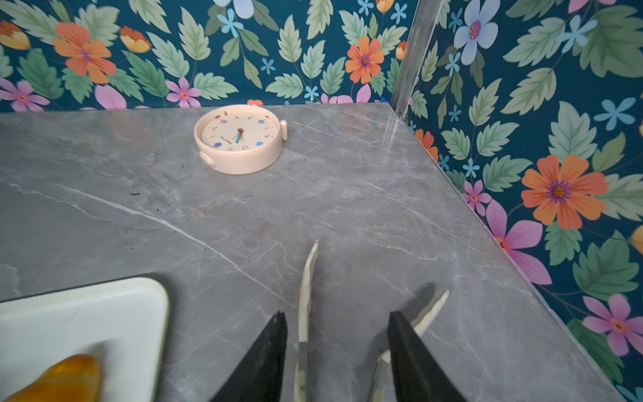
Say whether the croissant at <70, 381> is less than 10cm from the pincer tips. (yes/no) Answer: No
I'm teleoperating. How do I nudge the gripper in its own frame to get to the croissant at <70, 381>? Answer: Left 18.2cm / down 9.0cm / forward 2.5cm
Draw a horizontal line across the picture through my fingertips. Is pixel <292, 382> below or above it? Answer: Below
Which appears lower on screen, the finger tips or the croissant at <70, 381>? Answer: The croissant at <70, 381>
